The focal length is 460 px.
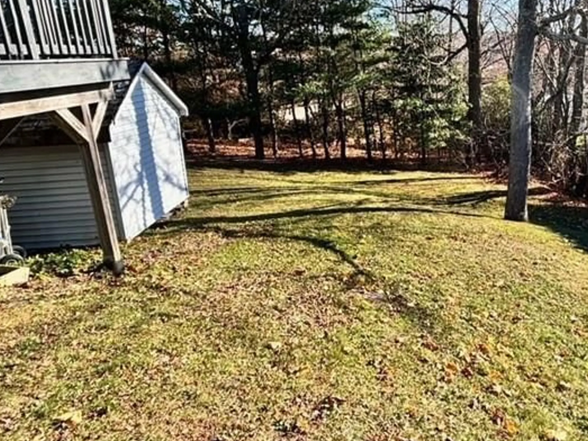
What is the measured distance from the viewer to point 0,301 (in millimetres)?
4987

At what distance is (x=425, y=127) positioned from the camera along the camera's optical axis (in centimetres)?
1318

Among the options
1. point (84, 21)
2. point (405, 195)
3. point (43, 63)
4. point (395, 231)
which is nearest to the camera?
point (43, 63)

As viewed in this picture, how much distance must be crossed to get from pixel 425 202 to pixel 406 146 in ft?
22.4

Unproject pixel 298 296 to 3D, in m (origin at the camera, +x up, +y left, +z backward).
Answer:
(-0.72, -0.09, -4.67)

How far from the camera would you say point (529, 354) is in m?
3.55

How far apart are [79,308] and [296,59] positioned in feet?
37.7

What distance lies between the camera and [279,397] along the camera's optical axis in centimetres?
326

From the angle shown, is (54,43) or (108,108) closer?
(54,43)

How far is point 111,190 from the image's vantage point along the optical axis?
257 inches

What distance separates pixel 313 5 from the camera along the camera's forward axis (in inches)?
527

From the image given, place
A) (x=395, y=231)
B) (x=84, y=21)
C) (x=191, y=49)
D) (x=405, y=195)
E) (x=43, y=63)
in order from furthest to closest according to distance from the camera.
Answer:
(x=191, y=49) → (x=405, y=195) → (x=395, y=231) → (x=84, y=21) → (x=43, y=63)

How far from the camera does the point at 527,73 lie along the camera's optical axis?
6.81 meters

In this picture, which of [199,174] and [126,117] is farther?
[199,174]

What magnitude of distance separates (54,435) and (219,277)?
7.56 ft

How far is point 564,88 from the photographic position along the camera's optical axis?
9813 millimetres

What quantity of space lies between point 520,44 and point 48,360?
724cm

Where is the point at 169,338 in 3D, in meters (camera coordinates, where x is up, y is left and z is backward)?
(-0.92, 0.93, -4.08)

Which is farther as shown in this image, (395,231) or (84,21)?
(395,231)

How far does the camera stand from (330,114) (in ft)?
52.2

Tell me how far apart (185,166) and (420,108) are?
6809 mm

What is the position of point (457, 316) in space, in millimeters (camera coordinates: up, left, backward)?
(-875, -1528, -4139)

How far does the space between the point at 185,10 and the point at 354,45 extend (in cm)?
522
